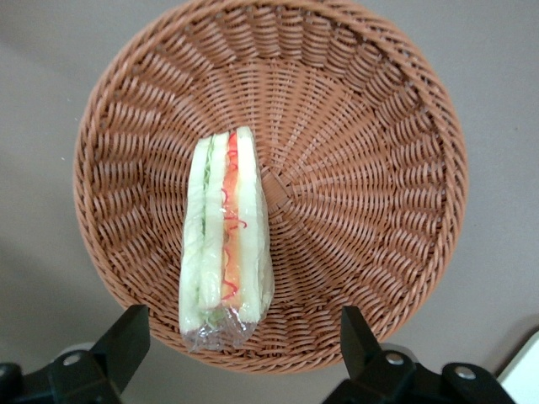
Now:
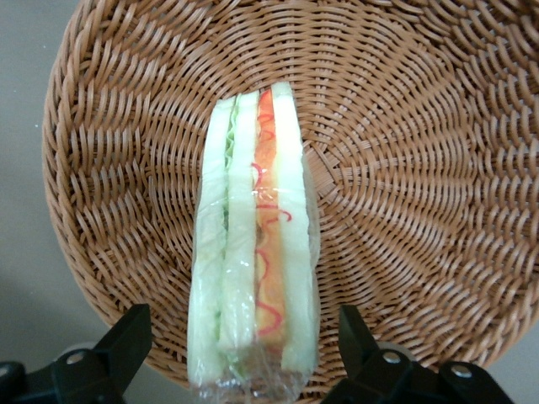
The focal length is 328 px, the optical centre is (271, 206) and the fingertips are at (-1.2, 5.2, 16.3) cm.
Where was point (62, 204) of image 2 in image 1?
[88, 219]
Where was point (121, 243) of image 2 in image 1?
[131, 246]
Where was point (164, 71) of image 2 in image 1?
[159, 117]
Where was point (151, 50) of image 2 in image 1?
[149, 104]
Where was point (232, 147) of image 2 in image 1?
[209, 176]
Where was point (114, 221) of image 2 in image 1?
[125, 230]
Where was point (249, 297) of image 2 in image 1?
[215, 276]
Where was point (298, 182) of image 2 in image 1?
[252, 201]
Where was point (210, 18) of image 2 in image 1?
[191, 78]
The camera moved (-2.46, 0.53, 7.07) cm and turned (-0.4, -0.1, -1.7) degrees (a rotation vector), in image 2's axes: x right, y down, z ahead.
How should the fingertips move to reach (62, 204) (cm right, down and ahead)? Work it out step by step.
Same point in image 1: (88, 219)
Lens distortion: small
Without the rotation = (88, 219) rotated by (0.4, 0.1, 1.7) degrees = (89, 211)
Parallax in x = 89 − 62 = 27 px
Pixels from centre = 89 − 271 = -182 px
Depth = (focal length × move right − pixels from centre × move ahead) ÷ parallax = (328 × (-2.46) − (-182) × 7.07) ÷ 27 = (-806.88 − (-1286.74)) ÷ 27 = 479.86 ÷ 27 = 17.8 cm
Right of the camera = (x − centre x) × depth ÷ focal length = (62 − 271) × 17.8 ÷ 328 = -11.3 cm
Down from the camera = (y − centre y) × depth ÷ focal length = (204 − 206) × 17.8 ÷ 328 = -0.1 cm
Offset = (right, down, depth) − fingertips = (-11.3, -0.1, 17.8) − (-1.2, 5.2, 16.3) = (-10.1, -5.3, 1.5) cm
Is that point where the fingertips would close? no
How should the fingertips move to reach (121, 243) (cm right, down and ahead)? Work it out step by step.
Same point in image 1: (131, 246)
Lens distortion: small, but there's too little parallax to triangulate reliably
Estimated depth ≈ 20.7 cm
Right of the camera = (x − centre x) × depth ÷ focal length = (121 − 271) × 20.7 ÷ 328 = -9.5 cm
Down from the camera = (y − centre y) × depth ÷ focal length = (243 − 206) × 20.7 ÷ 328 = 2.3 cm
Offset = (right, down, depth) − fingertips = (-9.5, 2.3, 20.7) − (-1.2, 5.2, 16.3) = (-8.3, -2.9, 4.4) cm
Is that point where the fingertips would close? no
